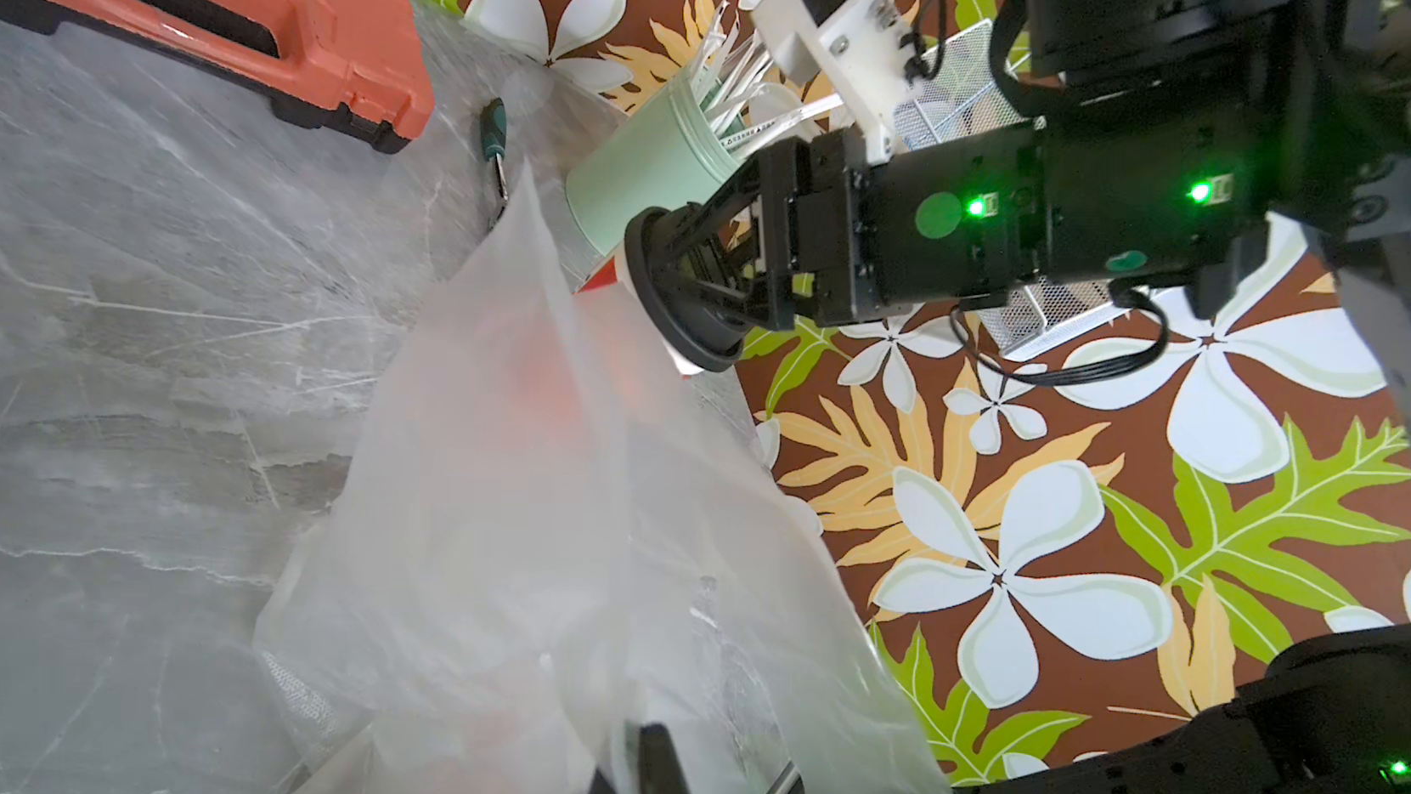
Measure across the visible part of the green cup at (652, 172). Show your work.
Actual size: about 15.1 cm
Edges: (584, 234), (706, 123)
Apparent size = sqrt((706 - 584)^2 + (234 - 123)^2) = 165 px
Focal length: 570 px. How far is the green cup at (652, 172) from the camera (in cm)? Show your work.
Depth = focal length * actual size / apparent size = 570 * 15.1 / 165 = 52.2 cm
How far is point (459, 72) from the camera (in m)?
0.506
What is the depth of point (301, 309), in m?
0.327
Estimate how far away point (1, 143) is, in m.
0.248
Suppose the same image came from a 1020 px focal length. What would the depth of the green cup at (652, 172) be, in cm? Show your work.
Depth = focal length * actual size / apparent size = 1020 * 15.1 / 165 = 93.3 cm
